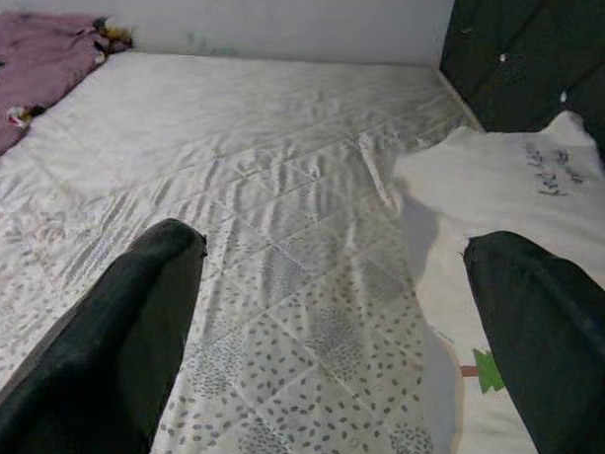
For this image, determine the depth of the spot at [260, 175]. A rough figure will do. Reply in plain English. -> From the viewpoint of this photo, the spot at [260, 175] is 0.83 m away.
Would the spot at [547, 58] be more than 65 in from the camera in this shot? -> no
